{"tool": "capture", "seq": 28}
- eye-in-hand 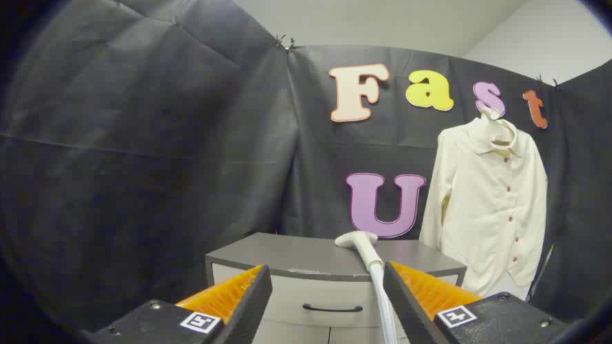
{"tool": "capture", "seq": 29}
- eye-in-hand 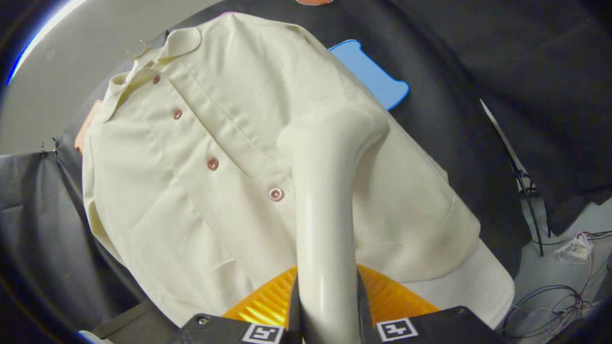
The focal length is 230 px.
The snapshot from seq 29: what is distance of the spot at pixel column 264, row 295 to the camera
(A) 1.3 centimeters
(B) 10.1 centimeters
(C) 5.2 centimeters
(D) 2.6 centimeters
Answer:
B
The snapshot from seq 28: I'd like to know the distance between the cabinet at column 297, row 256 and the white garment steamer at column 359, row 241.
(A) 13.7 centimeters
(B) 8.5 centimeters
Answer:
A
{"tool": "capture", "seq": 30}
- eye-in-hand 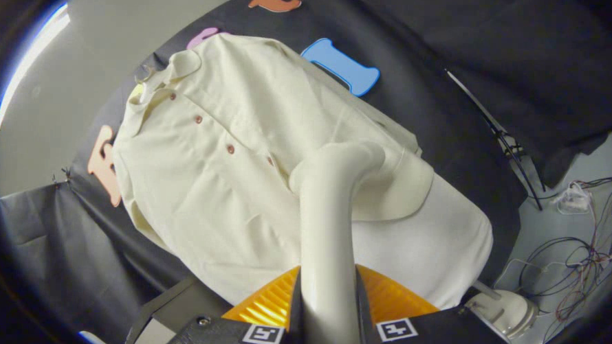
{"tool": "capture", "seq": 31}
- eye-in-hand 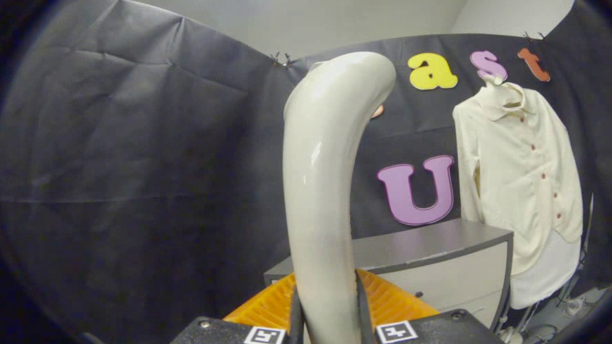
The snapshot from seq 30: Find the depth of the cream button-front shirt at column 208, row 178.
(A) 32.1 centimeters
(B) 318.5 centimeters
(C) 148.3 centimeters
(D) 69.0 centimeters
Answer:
A
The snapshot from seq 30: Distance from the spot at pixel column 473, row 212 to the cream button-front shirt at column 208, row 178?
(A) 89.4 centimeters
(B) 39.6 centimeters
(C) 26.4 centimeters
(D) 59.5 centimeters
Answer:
B
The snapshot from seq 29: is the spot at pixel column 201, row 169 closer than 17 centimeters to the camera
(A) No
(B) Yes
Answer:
A
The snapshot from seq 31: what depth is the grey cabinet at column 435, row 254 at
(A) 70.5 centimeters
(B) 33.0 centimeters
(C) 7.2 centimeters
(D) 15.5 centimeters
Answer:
B
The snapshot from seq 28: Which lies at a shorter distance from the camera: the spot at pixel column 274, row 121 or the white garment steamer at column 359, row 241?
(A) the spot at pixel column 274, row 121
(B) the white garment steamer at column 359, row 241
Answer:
B
